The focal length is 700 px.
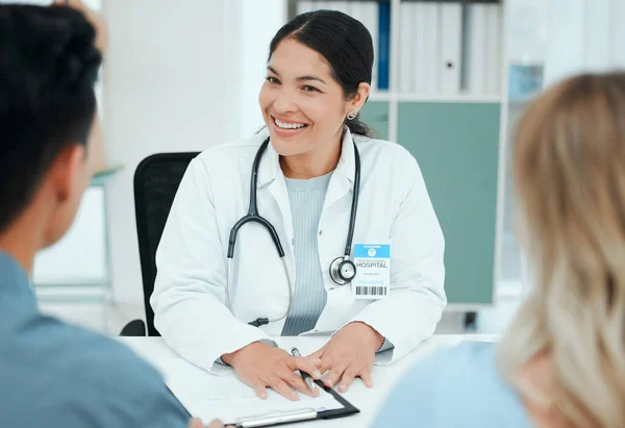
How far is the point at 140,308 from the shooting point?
346 cm

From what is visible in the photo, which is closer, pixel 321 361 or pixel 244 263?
pixel 321 361

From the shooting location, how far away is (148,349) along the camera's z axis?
1406mm

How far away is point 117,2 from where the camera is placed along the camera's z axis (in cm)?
328

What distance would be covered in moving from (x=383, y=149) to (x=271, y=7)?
1840mm

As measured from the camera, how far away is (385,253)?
5.14 feet

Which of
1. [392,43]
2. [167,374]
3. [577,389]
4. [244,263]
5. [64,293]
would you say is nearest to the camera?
[577,389]

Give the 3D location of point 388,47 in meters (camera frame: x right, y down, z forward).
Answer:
(0.33, -0.72, 3.01)

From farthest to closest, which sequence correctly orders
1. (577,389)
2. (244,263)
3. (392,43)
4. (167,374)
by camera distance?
(392,43) → (244,263) → (167,374) → (577,389)

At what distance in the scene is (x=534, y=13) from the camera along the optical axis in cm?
366

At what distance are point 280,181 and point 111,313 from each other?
6.71ft

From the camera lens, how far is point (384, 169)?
1.71 meters

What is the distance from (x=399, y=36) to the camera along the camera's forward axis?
2.99 metres

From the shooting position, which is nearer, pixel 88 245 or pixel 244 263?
pixel 244 263

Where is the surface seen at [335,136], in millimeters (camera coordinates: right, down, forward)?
(59, -196, 1772)

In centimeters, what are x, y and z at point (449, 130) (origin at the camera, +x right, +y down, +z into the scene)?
(60, -36, 304)

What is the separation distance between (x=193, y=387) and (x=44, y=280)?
2.61 m

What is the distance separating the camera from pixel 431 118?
3.03 m

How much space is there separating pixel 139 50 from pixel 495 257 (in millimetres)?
1915

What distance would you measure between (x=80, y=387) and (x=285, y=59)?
45.3 inches

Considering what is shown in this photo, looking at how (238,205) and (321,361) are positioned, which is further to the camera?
(238,205)

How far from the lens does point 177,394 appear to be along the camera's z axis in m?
1.18

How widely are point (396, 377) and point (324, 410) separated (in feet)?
0.78
